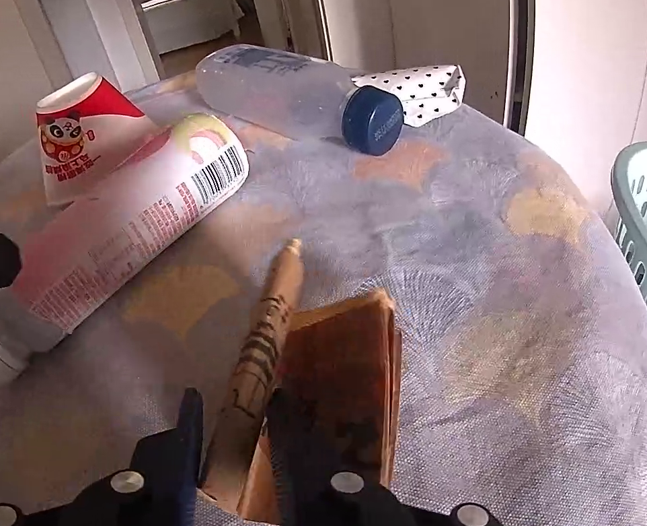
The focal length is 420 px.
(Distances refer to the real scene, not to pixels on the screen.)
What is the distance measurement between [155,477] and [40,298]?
0.396ft

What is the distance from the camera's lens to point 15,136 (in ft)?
2.360

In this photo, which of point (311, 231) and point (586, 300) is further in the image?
point (311, 231)

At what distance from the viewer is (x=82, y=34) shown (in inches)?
66.95

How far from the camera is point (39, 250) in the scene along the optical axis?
15.2cm

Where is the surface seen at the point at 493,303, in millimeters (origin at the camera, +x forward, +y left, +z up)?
(163, -72, -15)

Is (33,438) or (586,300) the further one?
(586,300)

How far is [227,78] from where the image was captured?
0.264 m

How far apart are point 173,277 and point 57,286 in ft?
0.186

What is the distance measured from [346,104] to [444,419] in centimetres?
17.5

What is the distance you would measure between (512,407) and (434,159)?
148mm

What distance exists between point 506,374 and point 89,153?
0.261 metres

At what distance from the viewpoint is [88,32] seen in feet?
5.621

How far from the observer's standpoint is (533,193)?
0.206 m

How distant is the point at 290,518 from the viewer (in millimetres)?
68

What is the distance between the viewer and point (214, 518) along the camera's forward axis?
11.4cm

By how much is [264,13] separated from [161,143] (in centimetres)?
293.3

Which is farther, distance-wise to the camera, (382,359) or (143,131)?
(143,131)

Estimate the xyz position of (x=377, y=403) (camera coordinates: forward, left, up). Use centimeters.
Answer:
(11.2, -1.6, -3.9)

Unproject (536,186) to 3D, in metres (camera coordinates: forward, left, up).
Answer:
(0.210, -0.122, 0.045)

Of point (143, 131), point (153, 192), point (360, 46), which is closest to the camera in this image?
point (153, 192)

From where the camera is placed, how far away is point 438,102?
0.258m

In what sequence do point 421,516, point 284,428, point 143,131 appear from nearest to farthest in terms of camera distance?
point 421,516, point 284,428, point 143,131
